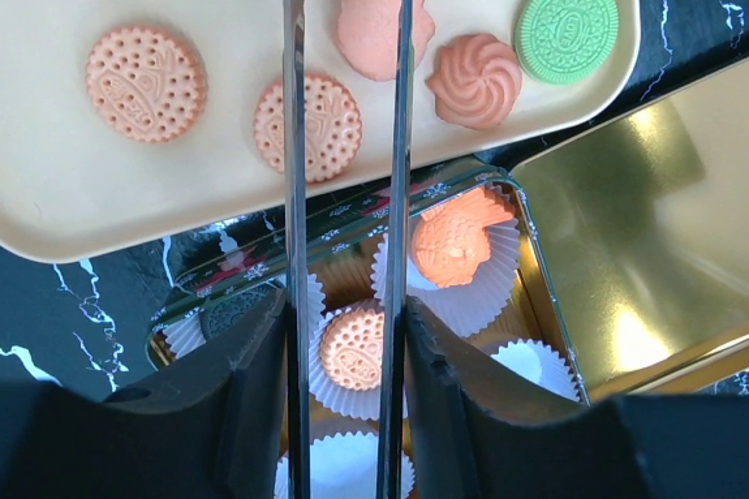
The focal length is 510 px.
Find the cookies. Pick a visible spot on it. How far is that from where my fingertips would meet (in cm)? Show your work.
Where the fingertips would meet: at (347, 306), depth ≈ 14.9 cm
Cookies: at (145, 82), depth ≈ 21.1 cm
Forward = object depth − fingertip depth = 21.1 − 14.9 = 6.2 cm
Right of the fingertips ≈ -8.5 cm
Down from the fingertips ≈ -8.5 cm
Distance = √(forward² + right² + down²) = √(6.2² + (-8.5)² + (-8.5)²) = 13.5 cm
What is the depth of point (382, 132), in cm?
23.7
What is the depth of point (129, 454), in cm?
4.7
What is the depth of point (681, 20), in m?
0.23
